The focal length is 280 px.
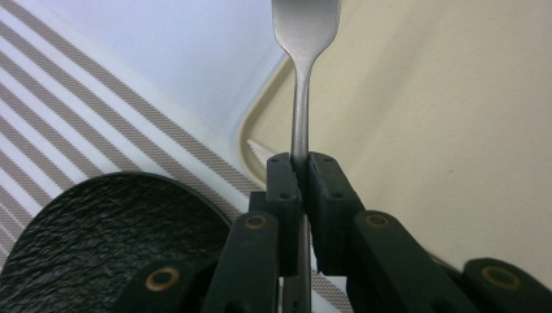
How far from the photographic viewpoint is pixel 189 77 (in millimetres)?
228

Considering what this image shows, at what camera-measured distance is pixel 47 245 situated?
0.686 ft

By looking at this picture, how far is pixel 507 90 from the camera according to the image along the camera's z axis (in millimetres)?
182

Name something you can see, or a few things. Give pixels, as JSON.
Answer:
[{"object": "fork", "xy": [300, 84]}]

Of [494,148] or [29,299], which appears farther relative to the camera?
[29,299]

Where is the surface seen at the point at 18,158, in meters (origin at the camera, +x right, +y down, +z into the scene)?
(-0.226, 0.001, 0.246)

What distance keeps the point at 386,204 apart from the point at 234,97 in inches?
5.28

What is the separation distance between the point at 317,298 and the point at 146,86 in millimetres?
209

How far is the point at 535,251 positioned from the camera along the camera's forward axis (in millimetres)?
169

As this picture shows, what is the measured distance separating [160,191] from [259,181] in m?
0.069

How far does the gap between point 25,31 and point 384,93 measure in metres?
0.328

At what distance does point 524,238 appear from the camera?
6.72 inches

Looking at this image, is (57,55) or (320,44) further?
(57,55)

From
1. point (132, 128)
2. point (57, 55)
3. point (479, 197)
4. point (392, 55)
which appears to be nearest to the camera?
point (479, 197)

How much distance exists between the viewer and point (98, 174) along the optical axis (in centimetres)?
23.0

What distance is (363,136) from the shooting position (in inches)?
7.67

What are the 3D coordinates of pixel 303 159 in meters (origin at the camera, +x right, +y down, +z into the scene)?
(0.009, 0.001, 0.089)

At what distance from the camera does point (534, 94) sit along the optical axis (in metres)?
0.179
